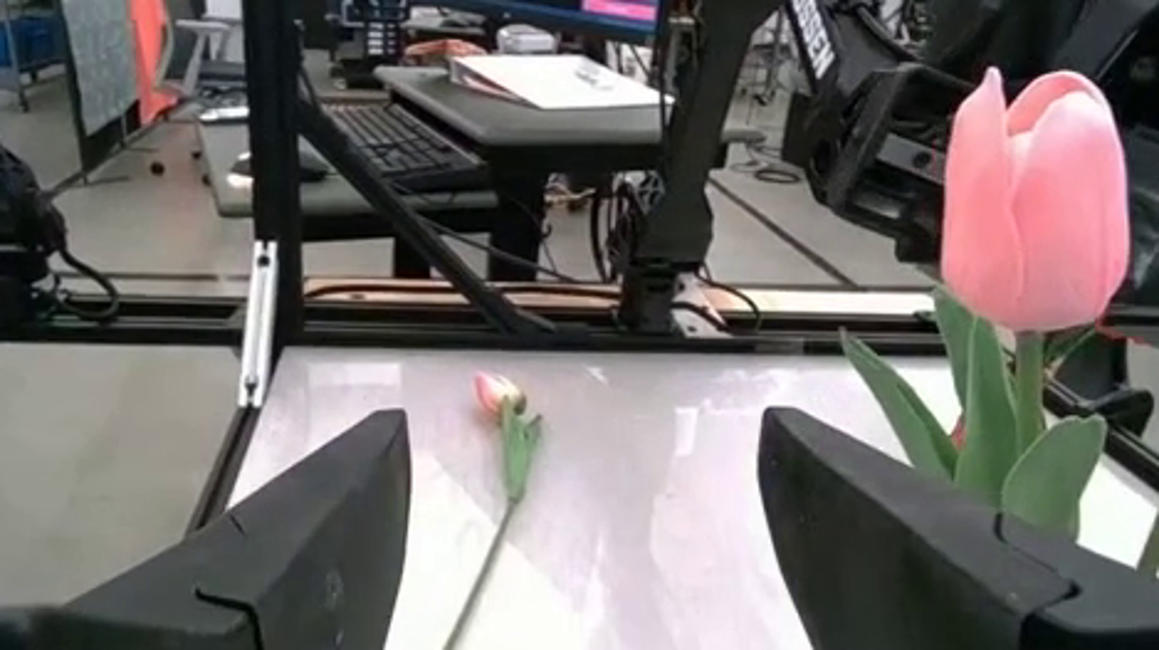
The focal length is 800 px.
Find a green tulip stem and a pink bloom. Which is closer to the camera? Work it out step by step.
Green tulip stem: at (1026, 342), depth: about 16.0 cm
Pink bloom: at (1036, 171), depth: about 13.5 cm
Depths: 13.5 < 16.0
Answer: pink bloom
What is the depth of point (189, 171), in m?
4.055
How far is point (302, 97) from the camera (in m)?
0.680
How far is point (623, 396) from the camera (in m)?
0.731
